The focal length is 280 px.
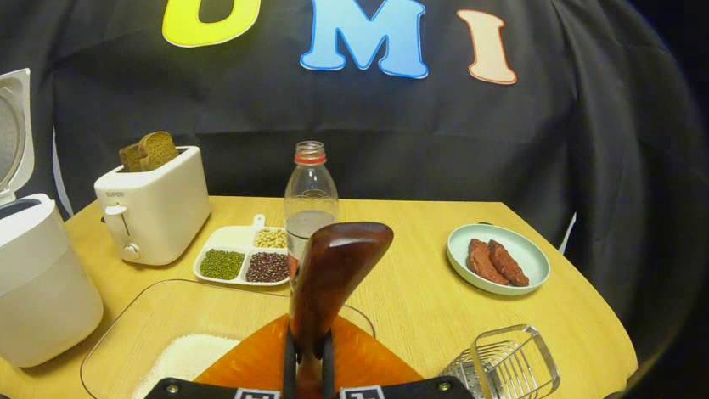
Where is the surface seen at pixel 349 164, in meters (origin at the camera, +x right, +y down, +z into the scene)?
(-0.012, -0.108, 0.741)

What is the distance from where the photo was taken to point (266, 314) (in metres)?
0.313

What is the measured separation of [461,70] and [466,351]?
755mm

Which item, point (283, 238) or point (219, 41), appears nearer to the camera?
point (283, 238)

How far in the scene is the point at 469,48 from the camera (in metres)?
0.634

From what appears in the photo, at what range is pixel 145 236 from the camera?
326 mm

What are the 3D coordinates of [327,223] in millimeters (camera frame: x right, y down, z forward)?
(-30, 31, 304)

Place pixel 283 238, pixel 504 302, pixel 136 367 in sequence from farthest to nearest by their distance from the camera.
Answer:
1. pixel 283 238
2. pixel 504 302
3. pixel 136 367

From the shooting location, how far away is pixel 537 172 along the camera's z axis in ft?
2.421

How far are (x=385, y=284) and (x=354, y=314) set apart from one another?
0.269 ft

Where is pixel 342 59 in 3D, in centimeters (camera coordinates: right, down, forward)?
(-1.5, -41.1, 63.1)

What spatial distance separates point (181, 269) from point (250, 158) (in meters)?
0.426

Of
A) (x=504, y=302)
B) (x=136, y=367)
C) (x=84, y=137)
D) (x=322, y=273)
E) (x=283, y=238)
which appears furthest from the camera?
(x=84, y=137)

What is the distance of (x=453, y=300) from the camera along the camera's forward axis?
0.362 metres

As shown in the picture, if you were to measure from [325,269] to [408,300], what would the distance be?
32.2cm

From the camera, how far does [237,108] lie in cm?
64.2

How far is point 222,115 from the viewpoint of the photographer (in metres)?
0.643

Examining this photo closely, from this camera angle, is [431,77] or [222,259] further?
[431,77]

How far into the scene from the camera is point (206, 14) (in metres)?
0.508

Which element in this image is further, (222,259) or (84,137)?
(84,137)

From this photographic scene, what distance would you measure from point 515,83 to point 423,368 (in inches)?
33.80

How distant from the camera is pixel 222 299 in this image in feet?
1.066

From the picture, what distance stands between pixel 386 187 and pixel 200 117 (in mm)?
564
